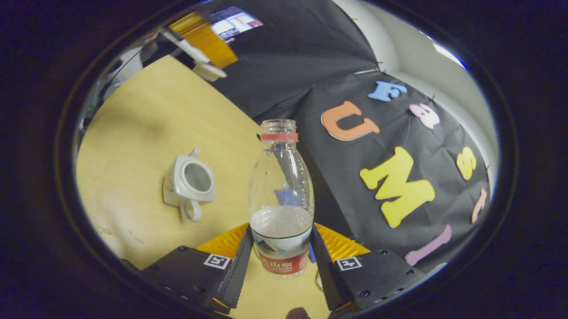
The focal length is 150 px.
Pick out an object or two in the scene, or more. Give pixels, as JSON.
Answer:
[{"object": "clear water bottle", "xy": [281, 195]}, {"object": "white lid", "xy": [212, 71]}, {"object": "white teapot", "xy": [188, 184]}]

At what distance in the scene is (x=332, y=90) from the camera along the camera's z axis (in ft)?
3.23

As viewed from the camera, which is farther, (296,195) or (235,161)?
(235,161)

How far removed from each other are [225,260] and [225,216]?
0.713 ft

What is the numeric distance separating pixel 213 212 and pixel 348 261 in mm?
254

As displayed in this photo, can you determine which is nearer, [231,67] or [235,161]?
[235,161]

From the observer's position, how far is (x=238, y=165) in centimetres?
41.9

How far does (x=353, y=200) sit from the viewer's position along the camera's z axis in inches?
22.73

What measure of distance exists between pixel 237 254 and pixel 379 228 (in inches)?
25.53

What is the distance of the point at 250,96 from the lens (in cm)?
89.6

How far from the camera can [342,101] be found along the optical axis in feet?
2.97

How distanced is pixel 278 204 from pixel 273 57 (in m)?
1.14

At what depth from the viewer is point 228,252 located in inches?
3.11

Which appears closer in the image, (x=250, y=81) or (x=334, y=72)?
(x=250, y=81)

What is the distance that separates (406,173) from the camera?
517mm

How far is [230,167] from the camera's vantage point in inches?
15.05

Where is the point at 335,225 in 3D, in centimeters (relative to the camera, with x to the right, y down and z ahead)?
(22.9, 32.6, 56.3)

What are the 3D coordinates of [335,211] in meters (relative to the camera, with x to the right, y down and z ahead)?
(0.233, 0.251, 0.590)
